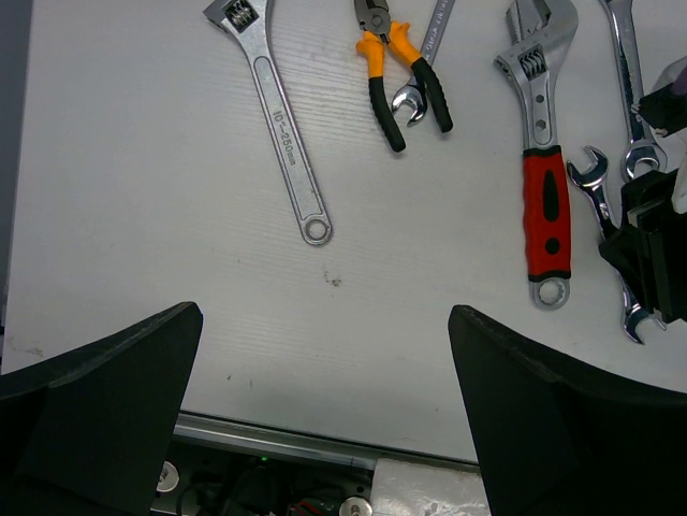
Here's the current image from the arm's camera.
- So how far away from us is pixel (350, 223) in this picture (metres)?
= 0.352
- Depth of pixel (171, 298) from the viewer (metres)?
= 0.363
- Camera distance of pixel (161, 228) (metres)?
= 0.357
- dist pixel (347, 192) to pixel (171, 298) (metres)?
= 0.177
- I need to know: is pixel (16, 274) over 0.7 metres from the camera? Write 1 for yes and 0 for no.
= 0
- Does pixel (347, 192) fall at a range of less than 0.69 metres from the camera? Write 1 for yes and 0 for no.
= 1
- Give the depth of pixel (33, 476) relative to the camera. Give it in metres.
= 0.070
